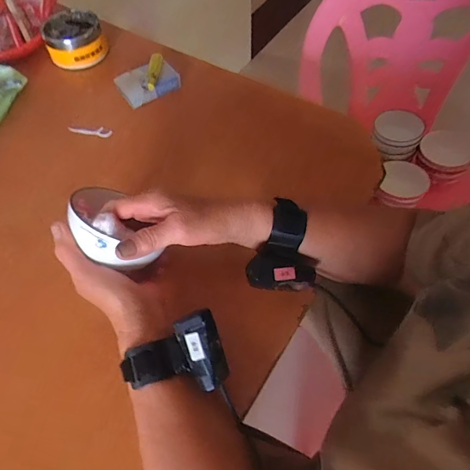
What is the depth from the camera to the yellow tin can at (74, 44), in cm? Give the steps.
Opposite edges: (43, 39), (106, 39)
Actual size parallel to the image plane ≈ 11.4 cm
Size in the image = 106 − 43 = 63 px
Focal length ≈ 370 px
Distance from the camera = focal length × actual size ÷ size in the image = 370 × 11.4 ÷ 63 = 67.0 cm
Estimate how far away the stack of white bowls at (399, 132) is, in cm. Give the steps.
Opposite edges: (372, 134), (424, 134)
Actual size parallel to the image plane ≈ 12.7 cm
Size in the image = 424 − 372 = 52 px
Distance from the camera = focal length × actual size ÷ size in the image = 370 × 12.7 ÷ 52 = 90.4 cm
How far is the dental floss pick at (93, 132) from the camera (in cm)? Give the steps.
Opposite edges: (68, 127), (111, 134)
Actual size parallel to the image plane ≈ 7.0 cm
Size in the image = √((111 − 68)² + (134 − 127)²) = 44 px
Distance from the camera = focal length × actual size ÷ size in the image = 370 × 7.0 ÷ 44 = 58.9 cm
